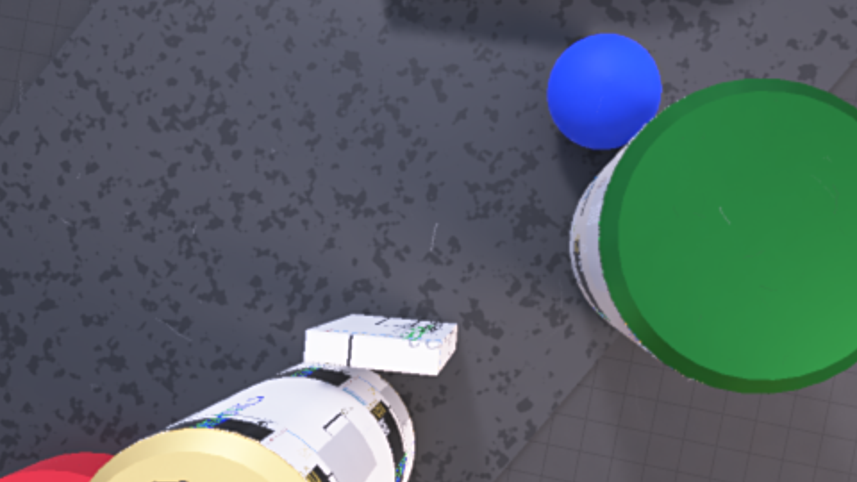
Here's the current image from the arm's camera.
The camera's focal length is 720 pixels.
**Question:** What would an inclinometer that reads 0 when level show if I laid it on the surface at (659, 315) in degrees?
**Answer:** 0°

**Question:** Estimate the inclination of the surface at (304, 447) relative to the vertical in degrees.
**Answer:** 0°

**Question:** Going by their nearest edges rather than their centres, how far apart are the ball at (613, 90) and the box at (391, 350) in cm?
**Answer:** 8.0 cm

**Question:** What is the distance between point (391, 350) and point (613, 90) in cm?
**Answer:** 11.1 cm

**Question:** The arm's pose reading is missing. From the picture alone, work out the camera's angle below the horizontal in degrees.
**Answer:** 82°

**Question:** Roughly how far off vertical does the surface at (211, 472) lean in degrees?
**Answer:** 90°

